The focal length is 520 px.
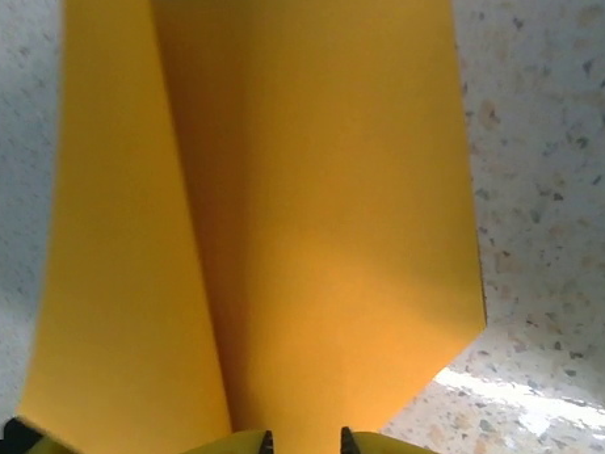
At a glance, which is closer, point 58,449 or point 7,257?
point 58,449

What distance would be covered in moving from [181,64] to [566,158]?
11.3cm

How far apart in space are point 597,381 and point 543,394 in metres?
0.011

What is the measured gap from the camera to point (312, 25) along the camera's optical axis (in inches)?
4.94

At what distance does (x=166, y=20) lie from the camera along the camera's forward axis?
0.528 ft

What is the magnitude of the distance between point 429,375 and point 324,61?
0.079 metres

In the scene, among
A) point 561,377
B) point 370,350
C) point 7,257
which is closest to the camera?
point 561,377

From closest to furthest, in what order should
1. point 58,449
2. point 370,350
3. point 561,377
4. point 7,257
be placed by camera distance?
point 561,377 < point 370,350 < point 58,449 < point 7,257

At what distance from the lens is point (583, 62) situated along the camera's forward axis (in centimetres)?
9.0

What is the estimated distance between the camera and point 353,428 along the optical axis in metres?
0.139

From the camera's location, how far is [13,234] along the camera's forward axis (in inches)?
11.40

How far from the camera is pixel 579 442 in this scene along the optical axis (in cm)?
10.1

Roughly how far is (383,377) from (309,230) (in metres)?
0.043

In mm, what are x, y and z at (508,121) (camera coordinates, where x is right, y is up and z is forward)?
(39, 20, 100)

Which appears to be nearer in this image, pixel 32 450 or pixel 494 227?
pixel 494 227

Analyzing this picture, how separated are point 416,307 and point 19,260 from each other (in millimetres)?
256

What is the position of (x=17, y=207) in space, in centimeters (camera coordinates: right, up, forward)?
(-15.4, 1.0, 27.7)

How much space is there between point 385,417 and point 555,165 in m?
0.076

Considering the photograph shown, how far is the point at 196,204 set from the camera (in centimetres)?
16.7

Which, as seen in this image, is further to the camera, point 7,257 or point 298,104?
point 7,257

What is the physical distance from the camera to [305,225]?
138 mm

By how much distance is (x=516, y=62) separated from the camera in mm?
97

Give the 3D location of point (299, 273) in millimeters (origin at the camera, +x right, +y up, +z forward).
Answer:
(-1, -13, 142)
